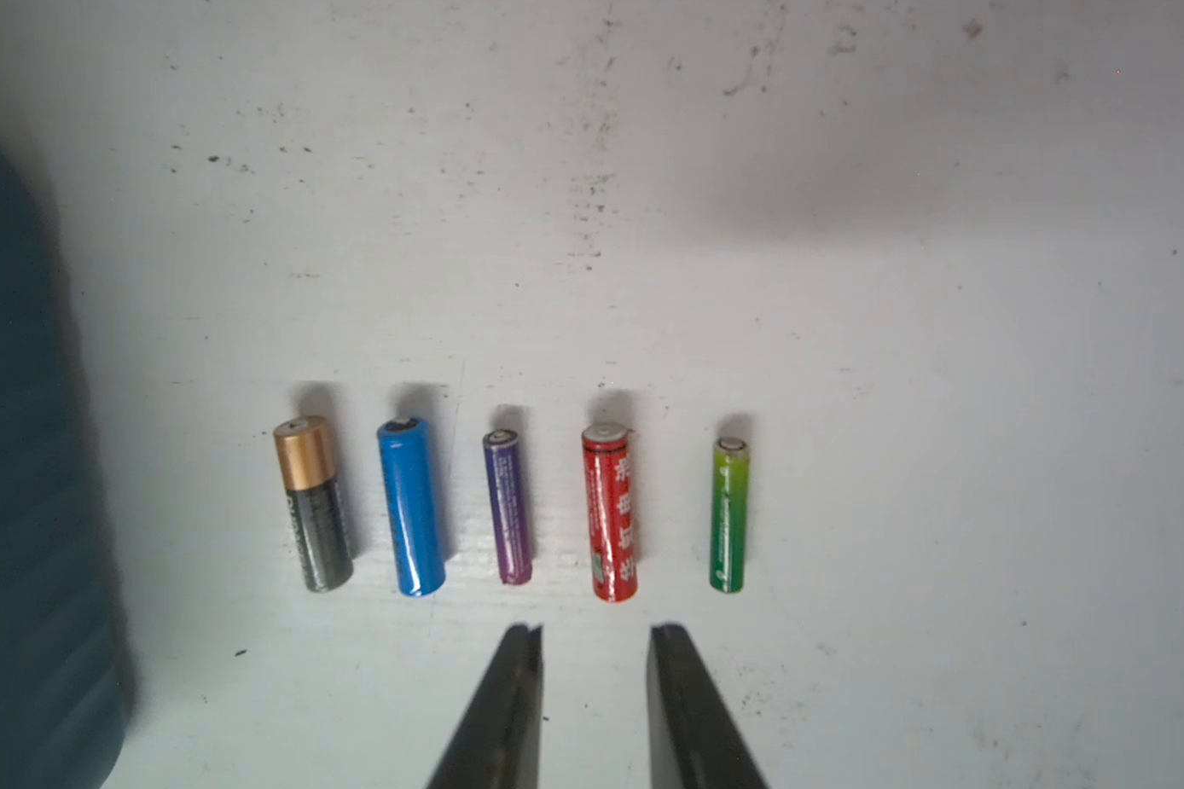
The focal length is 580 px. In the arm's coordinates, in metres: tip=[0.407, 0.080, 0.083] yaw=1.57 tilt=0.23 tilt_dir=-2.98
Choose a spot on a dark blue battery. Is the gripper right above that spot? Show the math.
Dark blue battery: pixel (405, 455)
Where the gripper would land: (590, 472)
Gap right in the picture ≈ -0.051 m
Gap up in the picture ≈ 0.003 m
Picture right, in the arm's axes = (cos(yaw), sin(yaw)) = (cos(1.57), sin(1.57)) = (0.001, 1.000)
Picture up, in the arm's axes = (-sin(yaw), cos(yaw)) = (-1.000, 0.001)
Move = gap right · picture right + gap up · picture up = -0.051 · (0.001, 1.000) + 0.003 · (-1.000, 0.001) = (-0.003, -0.051) m
Target = tip + move = (0.407, 0.080) + (-0.003, -0.051) = (0.404, 0.029) m
Distance to move = √((-0.003)² + (-0.051)²) = 0.051 m
Lined up (within 0.02 m)? 0.051 ≥ 0.02, so no
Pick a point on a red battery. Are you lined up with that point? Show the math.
Red battery: pixel (605, 442)
Where the gripper would land: (590, 472)
Gap right in the picture ≈ 0.004 m
Gap up in the picture ≈ 0.008 m
Picture right, in the arm's axes = (cos(yaw), sin(yaw)) = (cos(1.57), sin(1.57)) = (0.001, 1.000)
Picture up, in the arm's axes = (-sin(yaw), cos(yaw)) = (-1.000, 0.001)
Move = gap right · picture right + gap up · picture up = 0.004 · (0.001, 1.000) + 0.008 · (-1.000, 0.001) = (-0.008, 0.004) m
Target = tip + move = (0.407, 0.080) + (-0.008, 0.004) = (0.399, 0.084) m
Distance to move = √((-0.008)² + 0.004²) = 0.009 m
Lined up (within 0.02 m)? 0.009 < 0.02, so yes
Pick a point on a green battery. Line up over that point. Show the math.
Green battery: pixel (729, 488)
Where the gripper would land: (590, 472)
Gap right in the picture ≈ 0.039 m
Gap up in the picture ≈ -0.005 m
Picture right, in the arm's axes = (cos(yaw), sin(yaw)) = (cos(1.57), sin(1.57)) = (0.001, 1.000)
Picture up, in the arm's axes = (-sin(yaw), cos(yaw)) = (-1.000, 0.001)
Move = gap right · picture right + gap up · picture up = 0.039 · (0.001, 1.000) + (-0.005) · (-1.000, 0.001) = (0.005, 0.039) m
Target = tip + move = (0.407, 0.080) + (0.005, 0.039) = (0.412, 0.119) m
Distance to move = √(0.005² + 0.039²) = 0.039 m
Lined up to begin with (within 0.02 m)? 0.039 ≥ 0.02, so no
